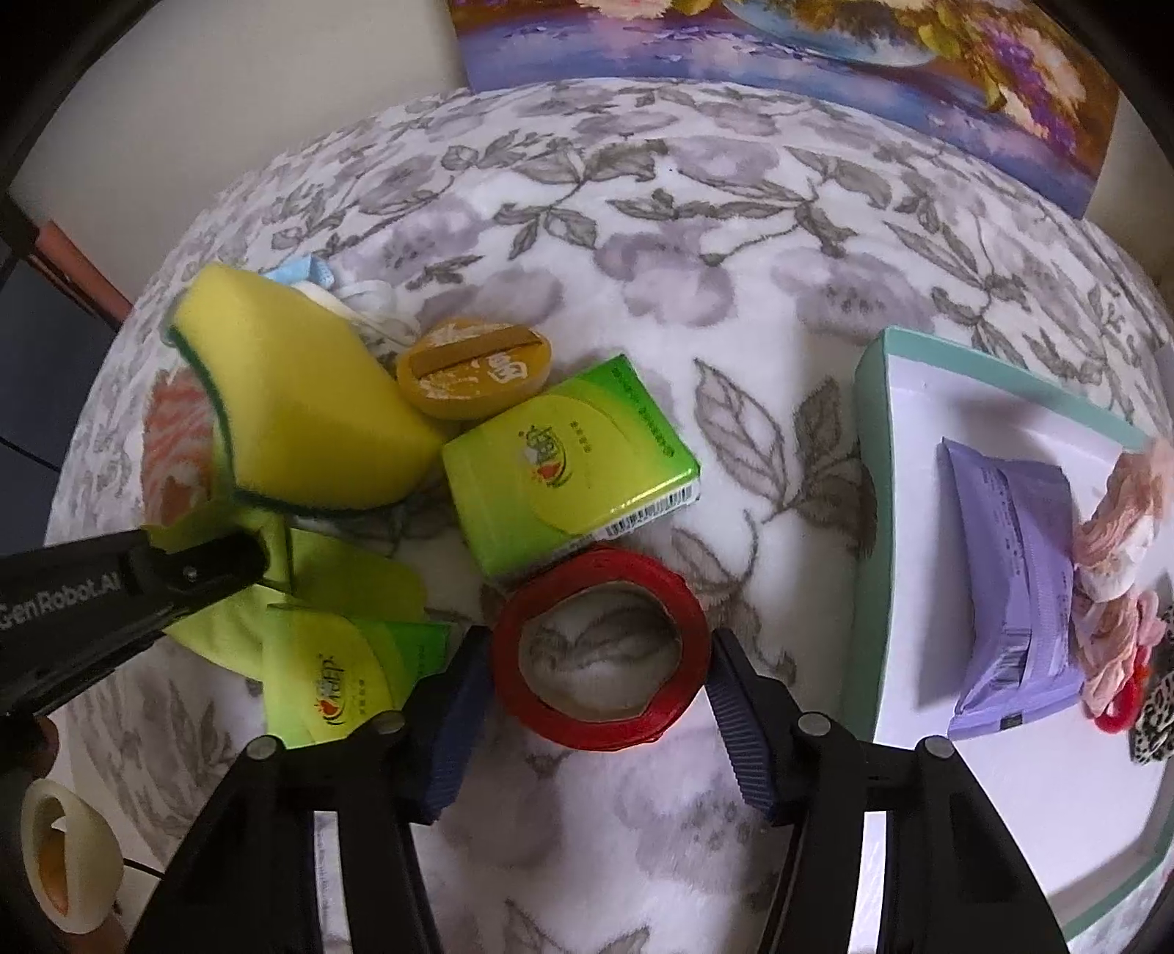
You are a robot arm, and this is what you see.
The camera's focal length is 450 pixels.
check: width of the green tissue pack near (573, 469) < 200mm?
Yes.
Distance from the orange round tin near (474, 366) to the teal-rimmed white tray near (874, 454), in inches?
Around 4.9in.
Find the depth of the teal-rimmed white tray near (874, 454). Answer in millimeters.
Around 113mm.
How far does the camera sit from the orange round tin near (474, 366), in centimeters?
Around 13.2cm.
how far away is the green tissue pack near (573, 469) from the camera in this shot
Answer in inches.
Around 4.6in.
